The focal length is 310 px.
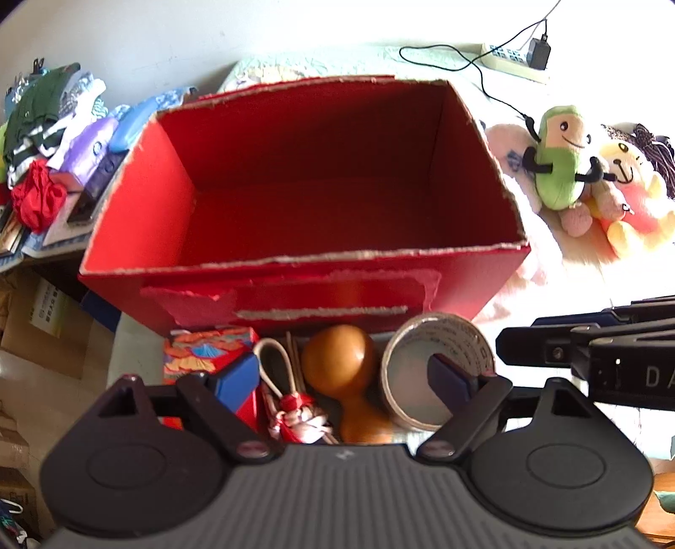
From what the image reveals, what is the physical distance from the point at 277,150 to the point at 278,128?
0.030 m

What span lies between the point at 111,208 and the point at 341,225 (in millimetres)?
228

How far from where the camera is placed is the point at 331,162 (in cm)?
33.0

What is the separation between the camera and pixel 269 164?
0.328 meters

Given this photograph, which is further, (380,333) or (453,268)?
(380,333)

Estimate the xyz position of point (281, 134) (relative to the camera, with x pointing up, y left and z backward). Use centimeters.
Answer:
(15.3, 6.8, -29.4)

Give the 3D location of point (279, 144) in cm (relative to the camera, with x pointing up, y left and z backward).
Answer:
(14.5, 7.2, -30.6)

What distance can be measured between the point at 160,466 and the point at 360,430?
0.181m

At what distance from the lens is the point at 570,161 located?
257 mm

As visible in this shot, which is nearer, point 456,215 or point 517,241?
point 517,241

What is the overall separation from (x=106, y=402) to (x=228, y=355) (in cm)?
15.8

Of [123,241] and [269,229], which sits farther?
[269,229]

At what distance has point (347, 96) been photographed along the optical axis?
0.259 m

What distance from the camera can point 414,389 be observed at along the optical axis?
0.771 ft

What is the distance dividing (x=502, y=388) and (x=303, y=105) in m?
0.288

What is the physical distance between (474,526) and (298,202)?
1.107ft

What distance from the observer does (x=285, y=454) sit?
5.9 cm

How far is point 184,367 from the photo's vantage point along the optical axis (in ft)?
0.725

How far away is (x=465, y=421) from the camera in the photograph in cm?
7.0

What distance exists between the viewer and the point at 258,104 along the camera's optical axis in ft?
0.858

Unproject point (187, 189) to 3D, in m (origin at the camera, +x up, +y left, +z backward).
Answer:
(0.110, 0.192, -0.331)
